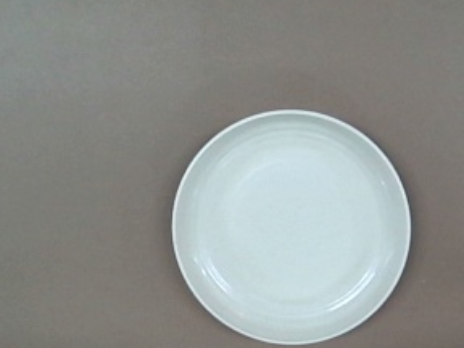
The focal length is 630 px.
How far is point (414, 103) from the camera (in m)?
0.519
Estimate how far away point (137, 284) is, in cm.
55.8
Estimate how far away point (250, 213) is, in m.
0.539
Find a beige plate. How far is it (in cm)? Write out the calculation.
Position in the image: (292, 224)
Endpoints: (207, 143), (376, 311)
Size in the image = √((376 - 207)² + (311 - 143)²) = 238 px
Actual size ≈ 20.1 cm
Distance from the camera = focal length · actual size / size in the image = 630 · 20.1 / 238 = 53.2 cm
